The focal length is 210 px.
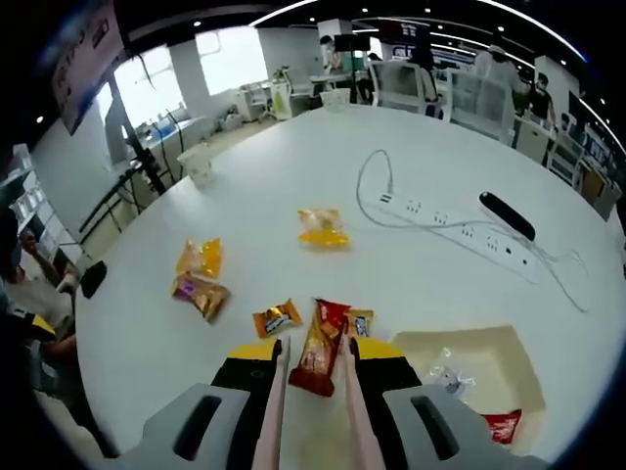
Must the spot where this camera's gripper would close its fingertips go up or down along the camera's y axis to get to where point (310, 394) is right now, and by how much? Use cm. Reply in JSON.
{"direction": "down", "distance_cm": 7.0}

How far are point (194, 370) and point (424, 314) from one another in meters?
0.235

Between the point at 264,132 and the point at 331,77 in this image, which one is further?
the point at 331,77

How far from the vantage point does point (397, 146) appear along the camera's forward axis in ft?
1.335

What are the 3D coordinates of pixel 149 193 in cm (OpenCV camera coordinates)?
(-220.9, -64.6, 201.7)

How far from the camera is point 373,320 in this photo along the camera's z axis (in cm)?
17.4

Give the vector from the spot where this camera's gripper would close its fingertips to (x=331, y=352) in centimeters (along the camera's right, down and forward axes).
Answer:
(0.1, 3.4, 2.4)

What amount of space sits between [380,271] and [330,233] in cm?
6.9

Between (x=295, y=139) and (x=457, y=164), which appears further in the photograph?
(x=295, y=139)

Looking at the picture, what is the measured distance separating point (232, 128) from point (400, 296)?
4690 mm

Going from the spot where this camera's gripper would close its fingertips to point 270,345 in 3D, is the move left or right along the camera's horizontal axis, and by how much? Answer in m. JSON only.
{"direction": "left", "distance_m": 0.034}

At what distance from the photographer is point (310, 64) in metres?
4.219

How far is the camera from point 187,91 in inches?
110.10

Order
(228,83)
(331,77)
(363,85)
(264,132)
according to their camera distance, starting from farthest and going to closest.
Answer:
(228,83) > (363,85) > (331,77) > (264,132)

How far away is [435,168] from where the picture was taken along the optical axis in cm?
33.1

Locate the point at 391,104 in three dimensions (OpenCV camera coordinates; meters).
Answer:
(0.647, -1.189, 1.410)

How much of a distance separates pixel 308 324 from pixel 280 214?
6.49 inches

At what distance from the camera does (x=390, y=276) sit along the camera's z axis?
0.202 metres

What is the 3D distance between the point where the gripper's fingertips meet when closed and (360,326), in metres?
0.048

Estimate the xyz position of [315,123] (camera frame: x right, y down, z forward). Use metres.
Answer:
(-0.004, -0.372, 0.575)

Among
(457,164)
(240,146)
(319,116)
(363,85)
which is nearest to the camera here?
(457,164)

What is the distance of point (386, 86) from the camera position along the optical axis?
1.306m

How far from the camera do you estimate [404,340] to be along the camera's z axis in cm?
13.3

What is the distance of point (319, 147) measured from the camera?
1.435ft

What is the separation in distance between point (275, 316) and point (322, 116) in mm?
699

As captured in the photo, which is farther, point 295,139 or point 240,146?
point 240,146

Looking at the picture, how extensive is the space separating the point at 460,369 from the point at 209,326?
245 millimetres
